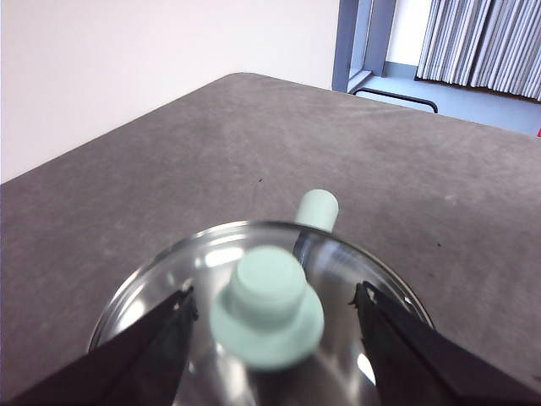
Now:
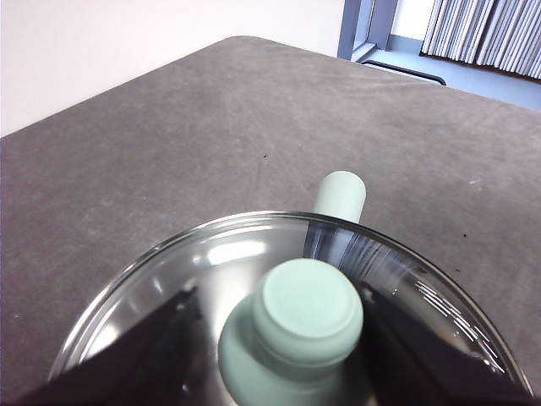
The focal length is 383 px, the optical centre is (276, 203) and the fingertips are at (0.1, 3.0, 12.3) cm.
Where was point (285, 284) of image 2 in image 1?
[252, 264]
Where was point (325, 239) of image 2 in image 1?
[297, 244]
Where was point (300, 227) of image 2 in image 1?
[276, 235]
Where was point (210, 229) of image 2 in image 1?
[205, 237]
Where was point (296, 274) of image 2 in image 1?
[260, 257]
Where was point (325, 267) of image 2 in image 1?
[279, 251]
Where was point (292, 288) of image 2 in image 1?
[259, 268]
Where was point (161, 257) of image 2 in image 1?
[165, 262]
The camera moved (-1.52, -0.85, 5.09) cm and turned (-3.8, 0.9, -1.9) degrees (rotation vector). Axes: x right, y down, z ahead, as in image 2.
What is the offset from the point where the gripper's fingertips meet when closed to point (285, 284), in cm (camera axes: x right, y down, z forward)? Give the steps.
Match in image 1: (252, 264)
Lens distortion: small
Corrected for the turn = (252, 264) rotated by (3.8, -0.9, 1.9) degrees = (245, 237)
Shift in y = 237 − 284 = -47 px
Pixels from centre = 237 − 203 = 34 px
Depth = (focal length × move down − pixels from centre × move ahead) ÷ shift = (383 × (-0.85) − 34 × 5.09) ÷ (-47) = (-325.55 − 173.06) ÷ (-47) = -498.61 ÷ (-47) = 10.6 cm
Right of the camera = (x − centre x) × depth ÷ focal length = (285 − 276) × 10.6 ÷ 383 = 0.2 cm
Down from the camera = (y − centre y) × depth ÷ focal length = (284 − 203) × 10.6 ÷ 383 = 2.2 cm
Offset = (right, down, depth) − fingertips = (0.2, 2.2, 10.6) − (0.1, 3.0, 12.3) = (0.1, -0.8, -1.7) cm
Between the fingers? maybe
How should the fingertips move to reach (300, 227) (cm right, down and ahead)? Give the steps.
Match in image 1: (276, 235)
Lens distortion: small
Corrected for the turn = (276, 235) rotated by (3.8, -0.9, 1.9) degrees = (269, 209)
Shift in x = 269 − 300 = -31 px
Pixels from centre = 269 − 276 = -7 px
Depth = (focal length × move right − pixels from centre × move ahead) ÷ shift = (383 × (-1.52) − (-7) × 5.09) ÷ (-31) = (-582.16 − (-35.63)) ÷ (-31) = -546.53 ÷ (-31) = 17.6 cm
Right of the camera = (x − centre x) × depth ÷ focal length = (300 − 276) × 17.6 ÷ 383 = 1.1 cm
Down from the camera = (y − centre y) × depth ÷ focal length = (227 − 203) × 17.6 ÷ 383 = 1.1 cm
Offset = (right, down, depth) − fingertips = (1.1, 1.1, 17.6) − (0.1, 3.0, 12.3) = (1.0, -1.9, 5.3) cm
Between the fingers? no
